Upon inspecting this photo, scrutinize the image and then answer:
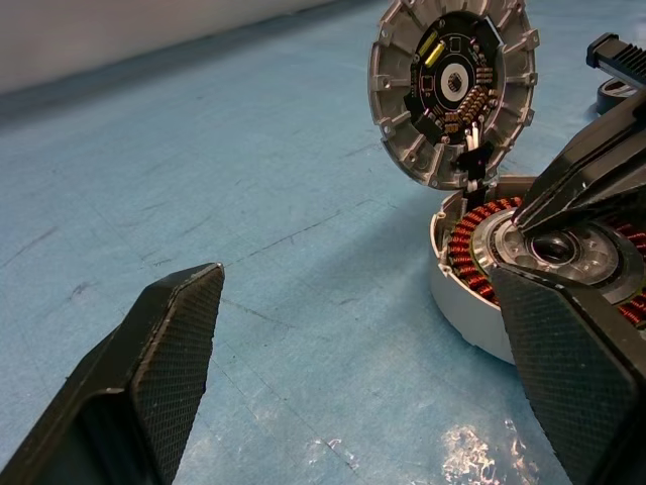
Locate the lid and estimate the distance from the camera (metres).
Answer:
(451, 86), 0.167 metres

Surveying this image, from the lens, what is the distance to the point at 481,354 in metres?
0.15

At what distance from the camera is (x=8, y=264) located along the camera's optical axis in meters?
0.23

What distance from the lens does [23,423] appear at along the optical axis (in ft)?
0.49

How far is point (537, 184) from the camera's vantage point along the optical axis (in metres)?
0.15

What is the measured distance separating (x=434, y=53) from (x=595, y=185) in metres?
0.08

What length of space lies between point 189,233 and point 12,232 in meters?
0.13

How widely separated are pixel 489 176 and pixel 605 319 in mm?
126

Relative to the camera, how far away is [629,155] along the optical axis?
0.432 feet

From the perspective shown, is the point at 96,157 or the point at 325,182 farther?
the point at 96,157

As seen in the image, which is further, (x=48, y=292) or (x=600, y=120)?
(x=48, y=292)

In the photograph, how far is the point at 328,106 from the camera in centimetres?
34.8

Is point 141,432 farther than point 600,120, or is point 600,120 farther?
point 600,120

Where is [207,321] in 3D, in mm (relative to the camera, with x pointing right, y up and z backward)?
(-27, -19, -94)

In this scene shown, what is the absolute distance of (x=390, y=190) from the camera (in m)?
0.24

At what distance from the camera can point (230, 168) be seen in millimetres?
282

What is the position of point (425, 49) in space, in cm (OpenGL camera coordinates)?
(4.1, 7.7, -15.6)

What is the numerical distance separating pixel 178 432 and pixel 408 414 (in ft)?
0.29
